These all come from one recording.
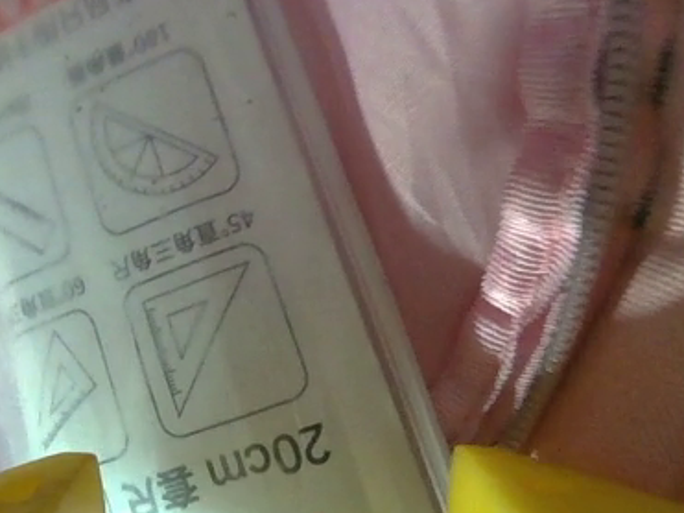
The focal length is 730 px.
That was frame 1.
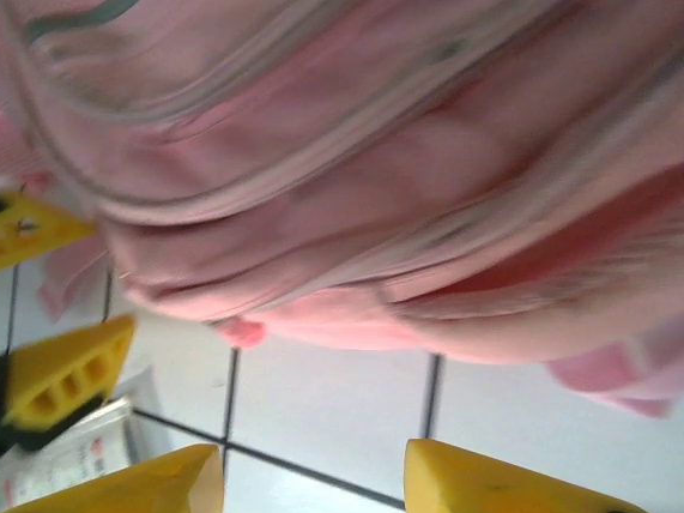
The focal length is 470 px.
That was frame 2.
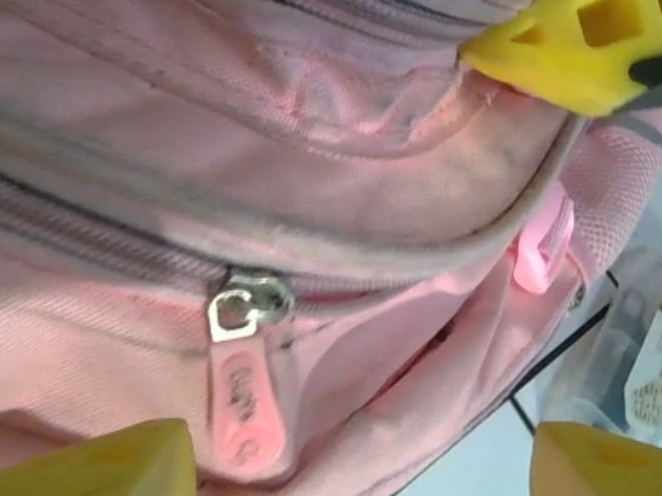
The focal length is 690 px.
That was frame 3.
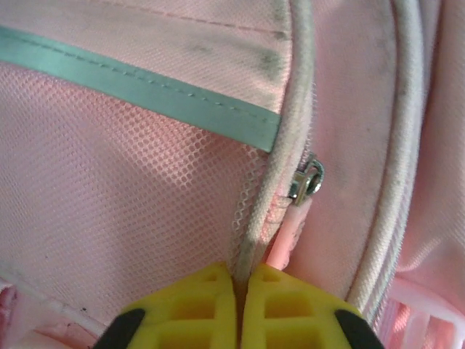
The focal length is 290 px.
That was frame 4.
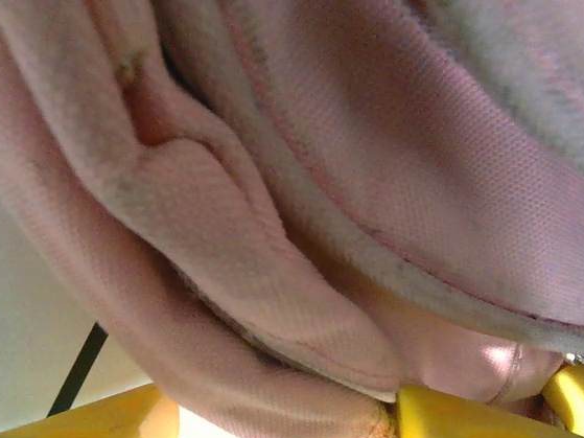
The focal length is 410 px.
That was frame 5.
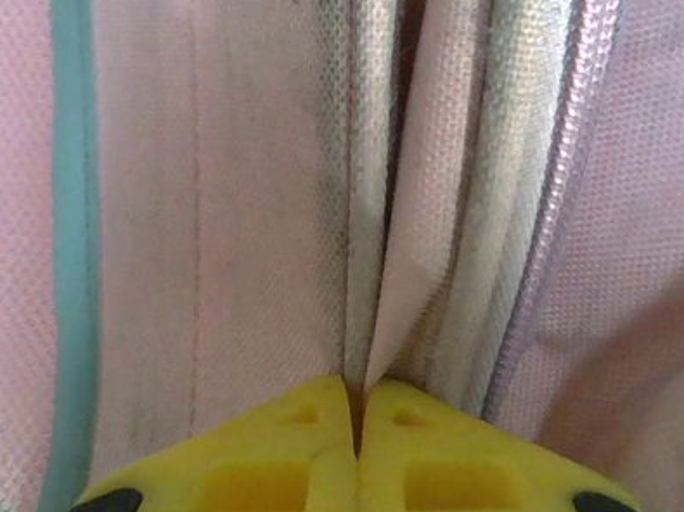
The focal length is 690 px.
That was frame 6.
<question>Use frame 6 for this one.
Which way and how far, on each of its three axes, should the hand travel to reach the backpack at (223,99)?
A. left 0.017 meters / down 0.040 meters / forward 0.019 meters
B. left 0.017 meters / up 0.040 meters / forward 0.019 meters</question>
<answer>B</answer>
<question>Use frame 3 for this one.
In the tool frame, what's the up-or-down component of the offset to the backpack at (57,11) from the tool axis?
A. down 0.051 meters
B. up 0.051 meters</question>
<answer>B</answer>
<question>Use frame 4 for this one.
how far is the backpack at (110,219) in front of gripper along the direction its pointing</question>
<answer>0.013 meters</answer>
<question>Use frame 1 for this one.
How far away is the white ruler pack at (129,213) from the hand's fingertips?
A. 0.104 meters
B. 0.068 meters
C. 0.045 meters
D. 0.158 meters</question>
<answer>C</answer>
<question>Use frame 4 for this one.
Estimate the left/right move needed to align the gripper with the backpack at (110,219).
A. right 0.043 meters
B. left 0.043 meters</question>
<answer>B</answer>
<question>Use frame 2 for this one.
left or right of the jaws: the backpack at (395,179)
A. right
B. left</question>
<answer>A</answer>
